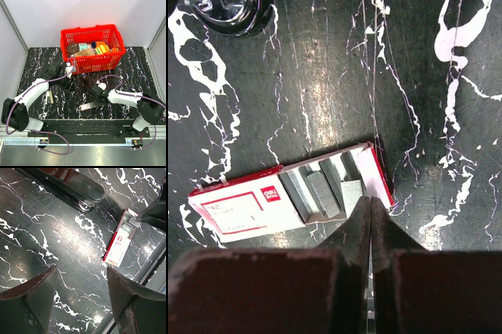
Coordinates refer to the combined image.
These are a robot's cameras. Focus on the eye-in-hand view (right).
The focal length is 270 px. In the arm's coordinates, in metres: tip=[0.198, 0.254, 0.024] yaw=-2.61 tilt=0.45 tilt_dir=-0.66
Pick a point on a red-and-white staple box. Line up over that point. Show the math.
Red-and-white staple box: pixel (240, 209)
Where the gripper would land: (376, 191)
Gap right in the image ~ -0.082 m
Gap up in the image ~ -0.012 m
Image right, in the arm's axes = (cos(yaw), sin(yaw)) = (cos(-2.61), sin(-2.61)) = (-0.862, -0.507)
Image up, in the arm's axes = (-sin(yaw), cos(yaw)) = (0.507, -0.862)
Move = gap right * image right + gap up * image up = -0.082 * (-0.862, -0.507) + (-0.012) * (0.507, -0.862) = (0.065, 0.052) m
Target = tip + move = (0.198, 0.254) + (0.065, 0.052) = (0.263, 0.306) m
Distance to move = sqrt(0.065**2 + 0.052**2) = 0.083 m
Lined up before moving (within 0.02 m)? 0.083 >= 0.02, so no
